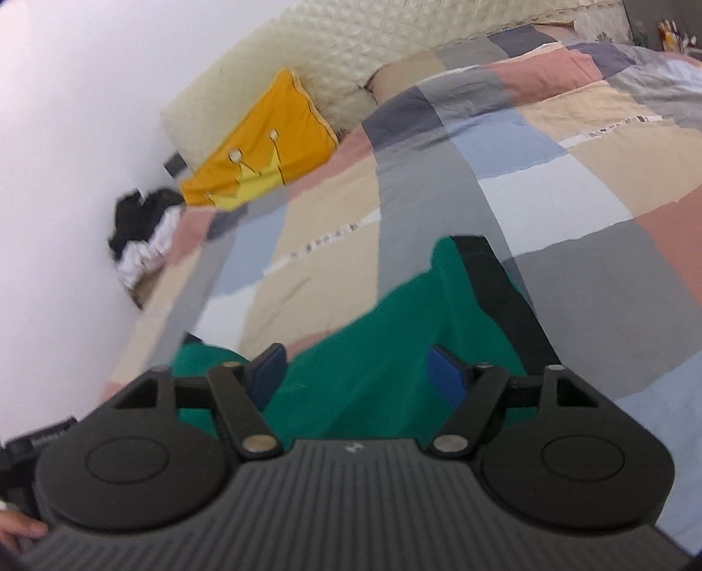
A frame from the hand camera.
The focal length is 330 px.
At what distance from the camera does point (454, 118) appear?
A: 98.1 cm
B: 63.6 cm
C: 151.2 cm
B
Estimate how far from the lens point (294, 99) is.
A: 195.6 cm
B: 90.2 cm
B
Estimate how far point (444, 154) lies from point (454, 118) in the physical scene.
A: 13.6 cm
B: 9.0 cm
A
How much larger is the depth of point (184, 305) than that of point (203, 395)?
A: 43.7 cm
B: 128.0 cm
C: 62.6 cm
D: 89.5 cm
C
How far is point (209, 96) from where the picture was taken?
A: 210.3 cm
B: 101.5 cm
C: 70.5 cm
D: 146.1 cm
B
What is the depth value of point (444, 154)?
A: 150.8 cm
B: 243.4 cm
C: 93.4 cm
D: 57.8 cm
D
If I'm looking through this camera, how far away is point (422, 486)?
A: 4.6 cm
B: 8.7 cm
A
Please estimate how far point (422, 486) lies from point (209, 96).
A: 132.0 cm
B: 40.2 cm
C: 22.1 cm
D: 72.8 cm
A
